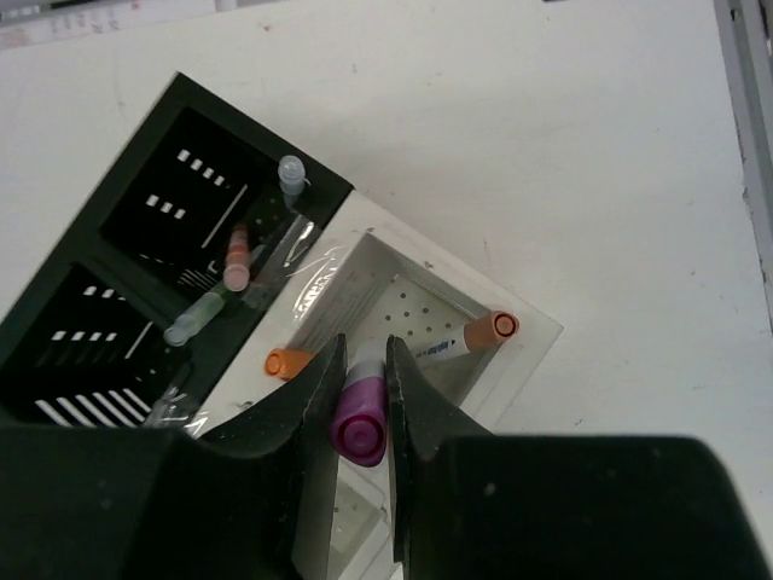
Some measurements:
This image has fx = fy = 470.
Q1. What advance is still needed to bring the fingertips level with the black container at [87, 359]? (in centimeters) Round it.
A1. 6 centimeters

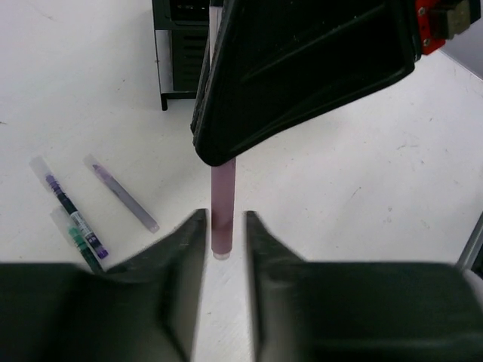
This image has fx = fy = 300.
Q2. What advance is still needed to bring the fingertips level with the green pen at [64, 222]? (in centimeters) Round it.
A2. 9 centimeters

